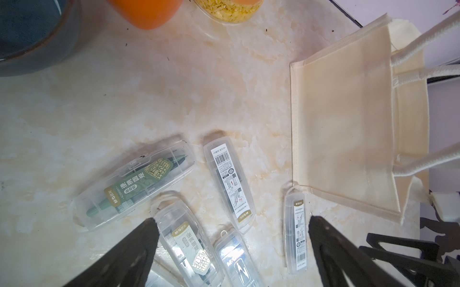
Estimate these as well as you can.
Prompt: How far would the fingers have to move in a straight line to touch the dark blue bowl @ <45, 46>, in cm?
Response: About 18.7 cm.

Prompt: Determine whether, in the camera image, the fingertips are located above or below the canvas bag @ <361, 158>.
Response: Below.

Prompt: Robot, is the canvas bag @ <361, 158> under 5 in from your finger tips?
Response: no

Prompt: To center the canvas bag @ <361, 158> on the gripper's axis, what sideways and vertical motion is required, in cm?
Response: 17.1 cm to the right, 3.0 cm down.

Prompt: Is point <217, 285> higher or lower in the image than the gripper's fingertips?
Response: Lower.

